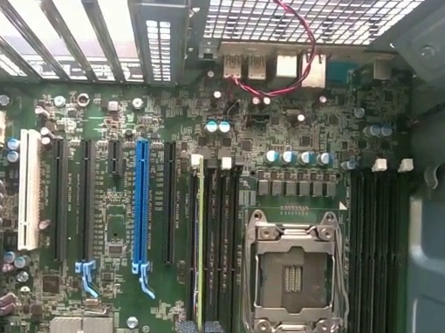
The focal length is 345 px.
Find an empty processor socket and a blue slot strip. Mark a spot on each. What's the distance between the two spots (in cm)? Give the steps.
Empty processor socket: at (291, 274), depth ≈ 25.9 cm
Blue slot strip: at (141, 210), depth ≈ 25.4 cm
Offset across the image ≈ 12.3 cm
Depth offset = 25.9 - 25.4 = 0.5 cm
Straight-line distance = √(offset across the image² + depth offset²) = √(12.3² + 0.5²) = 12.3 cm
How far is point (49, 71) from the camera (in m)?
0.237
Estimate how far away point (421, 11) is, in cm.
18.2
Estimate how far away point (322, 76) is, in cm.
23.4
